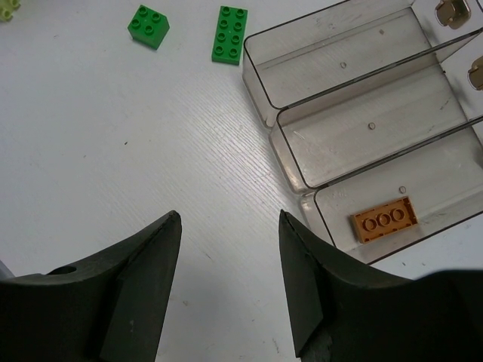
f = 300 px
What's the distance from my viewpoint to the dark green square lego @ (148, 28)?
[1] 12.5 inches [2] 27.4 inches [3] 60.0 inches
[1] 12.5 inches

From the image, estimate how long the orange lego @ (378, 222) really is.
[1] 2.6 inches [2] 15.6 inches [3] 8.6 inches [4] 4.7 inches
[1] 2.6 inches

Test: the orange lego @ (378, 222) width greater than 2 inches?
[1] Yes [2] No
[2] No

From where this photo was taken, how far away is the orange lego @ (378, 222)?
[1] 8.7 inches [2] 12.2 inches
[2] 12.2 inches

